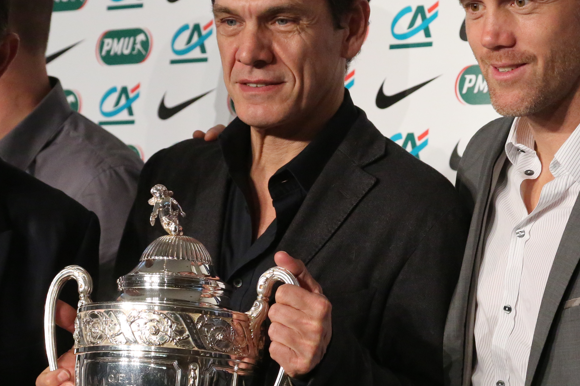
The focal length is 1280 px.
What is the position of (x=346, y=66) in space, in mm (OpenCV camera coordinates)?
(144, -322, 3264)

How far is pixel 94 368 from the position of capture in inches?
95.6

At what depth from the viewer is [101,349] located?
242cm

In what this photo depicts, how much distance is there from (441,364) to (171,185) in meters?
0.85

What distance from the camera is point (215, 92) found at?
14.9ft

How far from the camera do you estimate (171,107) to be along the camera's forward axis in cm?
462

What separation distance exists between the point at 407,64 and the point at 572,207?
5.02 feet

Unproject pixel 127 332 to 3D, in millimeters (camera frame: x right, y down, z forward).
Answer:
(-302, 261, 2404)

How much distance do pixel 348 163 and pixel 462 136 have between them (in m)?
1.16

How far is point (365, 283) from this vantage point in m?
2.80

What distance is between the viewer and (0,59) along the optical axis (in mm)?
3147

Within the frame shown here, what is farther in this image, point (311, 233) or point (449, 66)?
point (449, 66)

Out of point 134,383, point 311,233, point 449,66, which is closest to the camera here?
point 134,383

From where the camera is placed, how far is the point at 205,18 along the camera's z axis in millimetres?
4600

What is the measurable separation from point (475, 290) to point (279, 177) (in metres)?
0.53

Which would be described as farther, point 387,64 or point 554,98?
point 387,64

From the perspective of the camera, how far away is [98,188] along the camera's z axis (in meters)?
3.77

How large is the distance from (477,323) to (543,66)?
1.89 ft

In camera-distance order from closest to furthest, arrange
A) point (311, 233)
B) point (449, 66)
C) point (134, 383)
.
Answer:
point (134, 383)
point (311, 233)
point (449, 66)

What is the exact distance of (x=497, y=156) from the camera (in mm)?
2928

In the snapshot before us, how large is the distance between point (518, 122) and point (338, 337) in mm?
763

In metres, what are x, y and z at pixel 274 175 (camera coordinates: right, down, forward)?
(-0.03, -0.04, 2.97)
